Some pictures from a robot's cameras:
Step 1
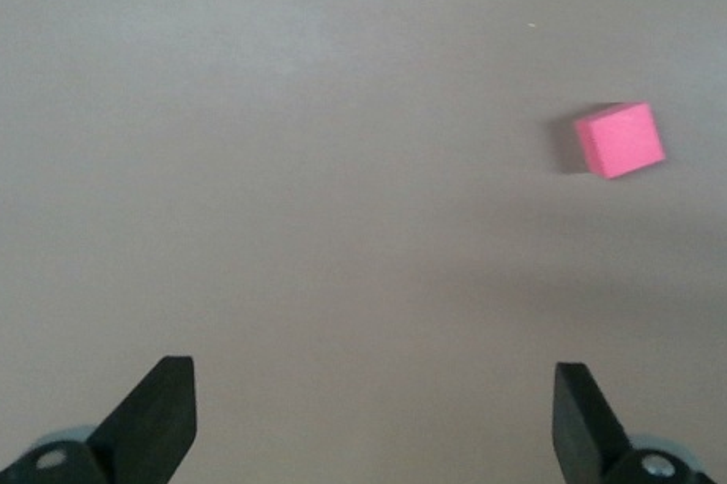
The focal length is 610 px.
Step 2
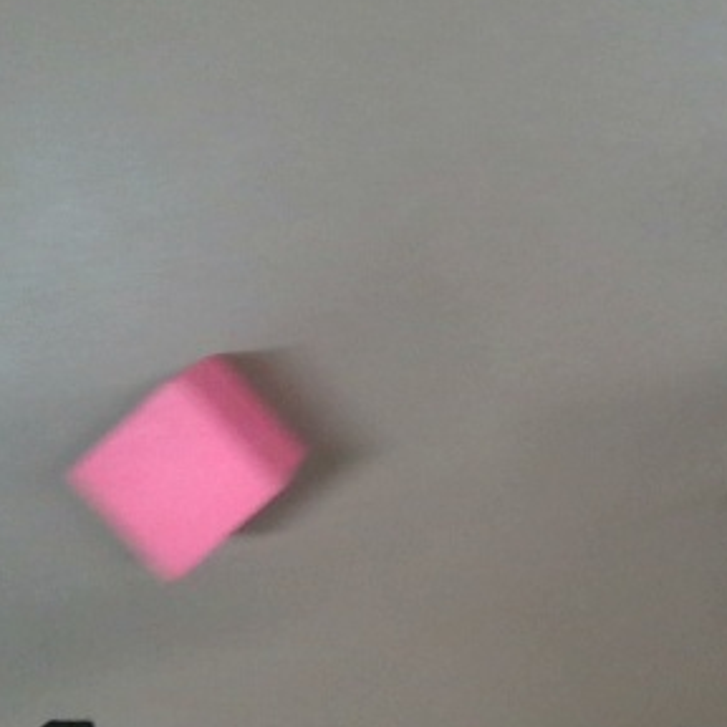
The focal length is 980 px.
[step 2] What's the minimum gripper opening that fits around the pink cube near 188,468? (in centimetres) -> 7.8 centimetres
